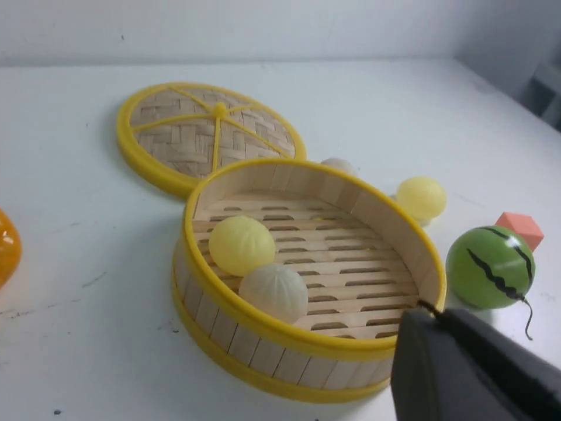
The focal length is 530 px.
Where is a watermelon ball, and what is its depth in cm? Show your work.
Pixel: (489, 258)
Opposite edges: (490, 225), (490, 308)
Size in the image = 308 - 225 = 83 px
Actual size ~ 7.6 cm
Depth = focal length * actual size / size in the image = 530 * 7.6 / 83 = 48.5 cm
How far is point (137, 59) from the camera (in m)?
0.735
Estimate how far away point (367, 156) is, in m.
0.699
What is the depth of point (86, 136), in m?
0.581
